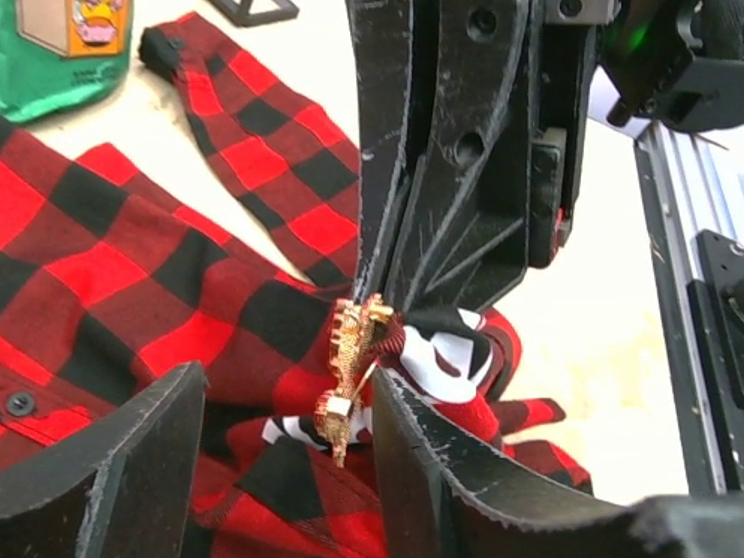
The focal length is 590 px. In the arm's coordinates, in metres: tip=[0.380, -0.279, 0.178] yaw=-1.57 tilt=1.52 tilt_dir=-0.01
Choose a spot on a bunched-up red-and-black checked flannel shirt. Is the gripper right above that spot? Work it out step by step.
Bunched-up red-and-black checked flannel shirt: at (11, 296)
Going straight down, the gripper lands at: (210, 545)
Gap right in the image ≈ -0.118 m
Gap up in the image ≈ 0.108 m
Image right, in the arm's axes = (cos(yaw), sin(yaw)) = (cos(-1.57), sin(-1.57)) = (0.001, -1.000)
Image up, in the arm's axes = (-sin(yaw), cos(yaw)) = (1.000, 0.001)
Move = gap right × image right + gap up × image up = -0.118 × (0.001, -1.000) + 0.108 × (1.000, 0.001) = (0.108, 0.118) m
Goal = tip + move = (0.380, -0.279) + (0.108, 0.118) = (0.488, -0.161) m
Distance to move = √(0.108² + 0.118²) = 0.160 m
Lined up (within 0.02 m)? 0.160 ≥ 0.02, so no
